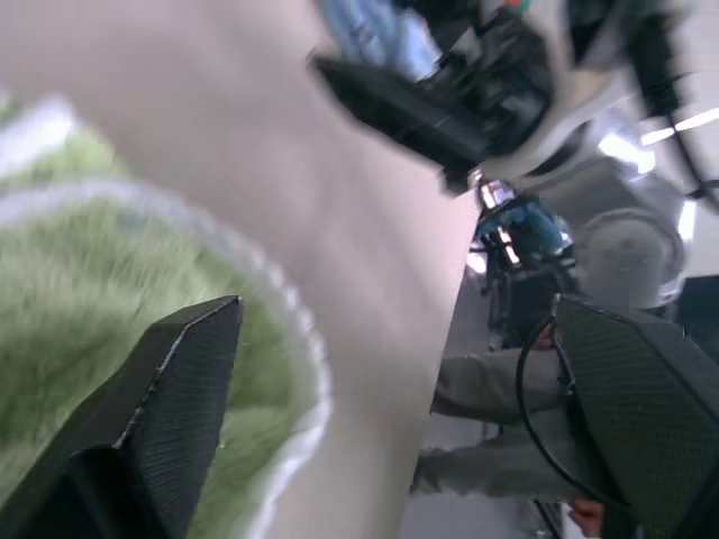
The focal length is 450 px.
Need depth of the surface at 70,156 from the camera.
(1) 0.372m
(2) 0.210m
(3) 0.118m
(3)
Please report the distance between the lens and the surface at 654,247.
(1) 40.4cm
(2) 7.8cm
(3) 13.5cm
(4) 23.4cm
(4)
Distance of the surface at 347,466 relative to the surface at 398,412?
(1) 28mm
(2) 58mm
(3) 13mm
(2)
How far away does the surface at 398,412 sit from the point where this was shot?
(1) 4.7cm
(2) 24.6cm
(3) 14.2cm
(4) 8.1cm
(2)
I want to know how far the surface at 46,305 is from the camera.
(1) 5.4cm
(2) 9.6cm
(2)
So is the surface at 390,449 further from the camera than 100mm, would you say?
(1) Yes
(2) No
(1)
